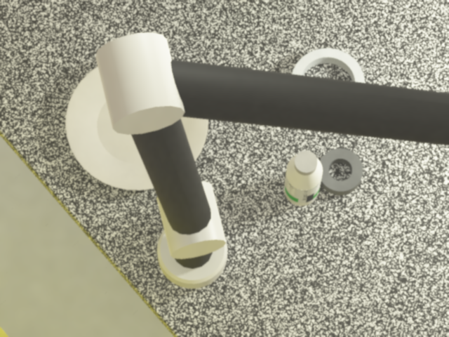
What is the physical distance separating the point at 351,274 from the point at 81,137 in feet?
1.358

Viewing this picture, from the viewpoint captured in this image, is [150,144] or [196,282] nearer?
[150,144]

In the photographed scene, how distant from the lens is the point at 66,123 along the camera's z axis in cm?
249.7

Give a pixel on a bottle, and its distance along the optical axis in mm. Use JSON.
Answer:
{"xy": [303, 178], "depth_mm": 2388}

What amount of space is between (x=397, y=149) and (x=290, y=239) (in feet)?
0.644

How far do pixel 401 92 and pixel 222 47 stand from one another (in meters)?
0.706

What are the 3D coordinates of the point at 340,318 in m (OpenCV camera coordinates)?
(0.155, 0.200, 2.439)

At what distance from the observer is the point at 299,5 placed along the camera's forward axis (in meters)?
2.572

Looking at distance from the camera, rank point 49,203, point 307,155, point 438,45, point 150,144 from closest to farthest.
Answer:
point 150,144 → point 307,155 → point 438,45 → point 49,203

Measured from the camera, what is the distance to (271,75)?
1820 millimetres

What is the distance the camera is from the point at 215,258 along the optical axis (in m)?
2.427

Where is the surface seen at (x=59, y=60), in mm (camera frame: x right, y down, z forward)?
(-231, -151, 2545)

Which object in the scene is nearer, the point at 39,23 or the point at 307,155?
the point at 307,155

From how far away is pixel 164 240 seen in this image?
2433 mm

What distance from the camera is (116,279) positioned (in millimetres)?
3167

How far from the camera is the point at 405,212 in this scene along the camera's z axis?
2.484 meters

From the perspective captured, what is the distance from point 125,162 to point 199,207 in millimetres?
349

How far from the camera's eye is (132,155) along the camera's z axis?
2.501 m
